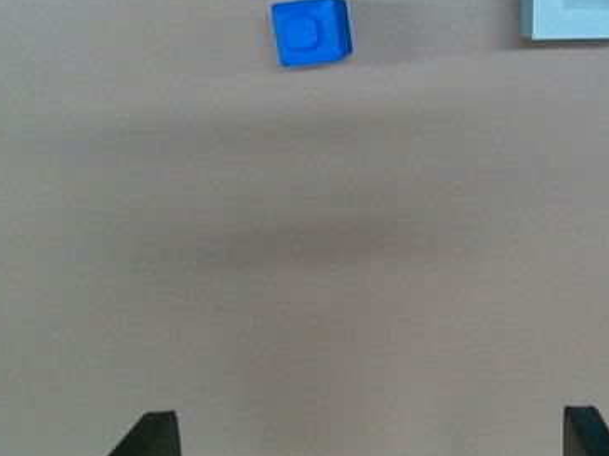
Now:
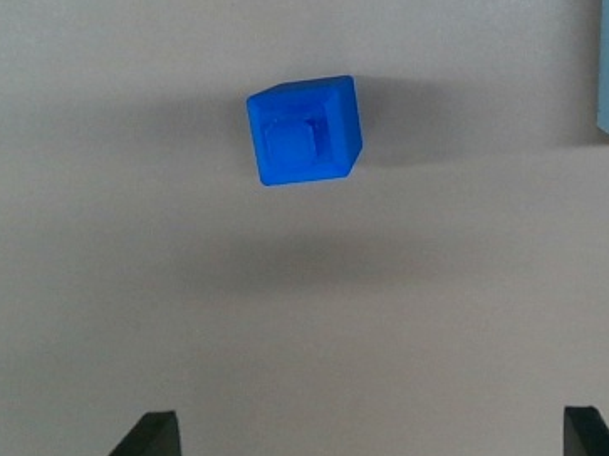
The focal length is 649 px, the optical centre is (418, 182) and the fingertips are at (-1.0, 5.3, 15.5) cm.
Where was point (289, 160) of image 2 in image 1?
[300, 46]
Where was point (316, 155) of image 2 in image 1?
[317, 43]
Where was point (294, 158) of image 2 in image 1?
[303, 45]
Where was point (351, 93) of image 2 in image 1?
[344, 7]
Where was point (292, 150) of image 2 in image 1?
[302, 37]
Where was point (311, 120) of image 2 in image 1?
[314, 18]
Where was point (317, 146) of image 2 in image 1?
[319, 37]
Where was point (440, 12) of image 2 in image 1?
out of view
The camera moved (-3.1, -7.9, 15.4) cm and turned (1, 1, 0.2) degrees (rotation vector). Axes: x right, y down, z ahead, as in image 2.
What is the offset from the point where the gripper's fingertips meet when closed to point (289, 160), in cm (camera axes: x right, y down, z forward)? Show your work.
Same point in image 1: (300, 46)
Lens distortion: small
With the camera's turn undone = (300, 46) rotated by (-1, -1, -0.2) degrees = (288, 58)
Disparity in y = 58 - 160 = -102 px
Pixels from centre = 58 - 182 = -124 px
Depth = (focal length * move down - pixels from centre * move ahead) / disparity = (649 * (-7.9) - (-124) * 15.4) / (-102) = (-5127.1 - (-1909.6)) / (-102) = -3217.5 / (-102) = 31.5 cm
Right of the camera = (x - centre x) * depth / focal length = (289 - 418) * 31.5 / 649 = -6.3 cm
Down from the camera = (y - centre y) * depth / focal length = (160 - 182) * 31.5 / 649 = -1.1 cm
Offset = (right, down, depth) - fingertips = (-6.3, -1.1, 31.5) - (-1.0, 5.3, 15.5) = (-5.3, -6.4, 16.0) cm
Is that point where the fingertips would close? no
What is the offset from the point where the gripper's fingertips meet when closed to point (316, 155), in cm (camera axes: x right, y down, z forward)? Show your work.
Same point in image 1: (317, 43)
Lens distortion: small
With the camera's turn undone = (317, 43) rotated by (-1, -1, -0.2) degrees = (305, 55)
Disparity in y = 55 - 155 = -100 px
Pixels from centre = 55 - 182 = -127 px
Depth = (focal length * move down - pixels from centre * move ahead) / disparity = (649 * (-7.9) - (-127) * 15.4) / (-100) = (-5127.1 - (-1955.8)) / (-100) = -3171.3 / (-100) = 31.7 cm
Right of the camera = (x - centre x) * depth / focal length = (316 - 418) * 31.7 / 649 = -5.0 cm
Down from the camera = (y - centre y) * depth / focal length = (155 - 182) * 31.7 / 649 = -1.3 cm
Offset = (right, down, depth) - fingertips = (-5.0, -1.3, 31.7) - (-1.0, 5.3, 15.5) = (-4.0, -6.6, 16.2) cm
Is that point where the fingertips would close? no
